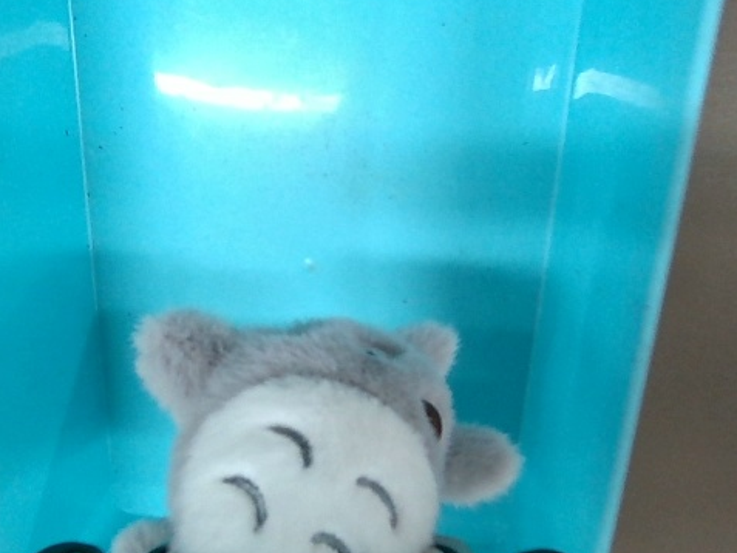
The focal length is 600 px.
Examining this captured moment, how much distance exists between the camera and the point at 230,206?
282 millimetres

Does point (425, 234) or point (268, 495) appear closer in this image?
point (268, 495)

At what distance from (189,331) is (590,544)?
0.546 feet

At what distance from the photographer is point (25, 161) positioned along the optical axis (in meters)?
0.243

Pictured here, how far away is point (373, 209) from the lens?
279mm

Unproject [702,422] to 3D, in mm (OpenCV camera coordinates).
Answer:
(169, 74, 299)

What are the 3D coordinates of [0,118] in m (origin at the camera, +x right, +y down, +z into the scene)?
(-0.140, -0.060, 0.228)

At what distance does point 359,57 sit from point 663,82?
0.415 feet

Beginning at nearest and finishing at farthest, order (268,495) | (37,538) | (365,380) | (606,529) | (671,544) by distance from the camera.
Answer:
(268,495), (365,380), (606,529), (37,538), (671,544)

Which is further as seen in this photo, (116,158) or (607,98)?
(116,158)

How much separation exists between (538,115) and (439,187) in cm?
5.3

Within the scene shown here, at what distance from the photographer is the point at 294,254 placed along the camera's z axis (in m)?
0.286

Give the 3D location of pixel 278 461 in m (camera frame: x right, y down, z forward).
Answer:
(-0.017, 0.035, 0.112)

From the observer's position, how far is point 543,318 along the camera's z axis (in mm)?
283

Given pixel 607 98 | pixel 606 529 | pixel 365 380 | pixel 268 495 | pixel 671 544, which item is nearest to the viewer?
pixel 268 495

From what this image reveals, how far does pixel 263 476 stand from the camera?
0.111 m

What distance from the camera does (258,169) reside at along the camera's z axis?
0.277 m

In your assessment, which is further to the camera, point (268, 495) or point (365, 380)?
point (365, 380)

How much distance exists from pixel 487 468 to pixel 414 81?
17.6 centimetres

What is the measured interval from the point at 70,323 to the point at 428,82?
198 mm

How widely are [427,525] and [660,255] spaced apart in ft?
0.386

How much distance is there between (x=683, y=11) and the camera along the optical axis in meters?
0.177

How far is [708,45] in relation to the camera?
0.549 feet
